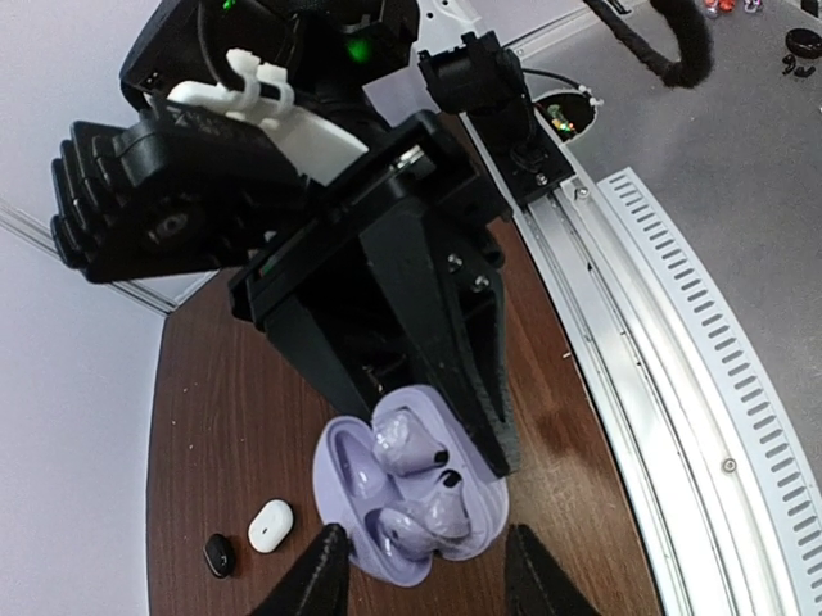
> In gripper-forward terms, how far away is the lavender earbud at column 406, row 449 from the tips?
1.6cm
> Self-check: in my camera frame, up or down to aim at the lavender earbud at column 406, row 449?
up
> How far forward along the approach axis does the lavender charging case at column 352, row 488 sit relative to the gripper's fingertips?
1.2cm
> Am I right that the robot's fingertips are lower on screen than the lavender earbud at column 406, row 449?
yes
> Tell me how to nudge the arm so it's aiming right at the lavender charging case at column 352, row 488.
left by 1.8cm and up by 0.7cm
